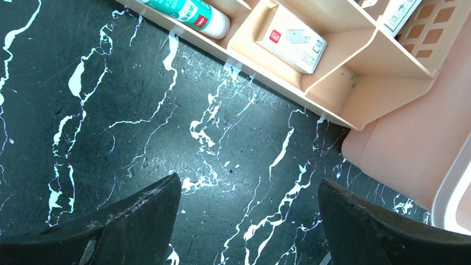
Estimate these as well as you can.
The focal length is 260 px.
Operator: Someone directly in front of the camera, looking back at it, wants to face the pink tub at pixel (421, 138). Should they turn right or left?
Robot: left
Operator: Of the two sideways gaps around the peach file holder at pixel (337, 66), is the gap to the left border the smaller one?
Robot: no
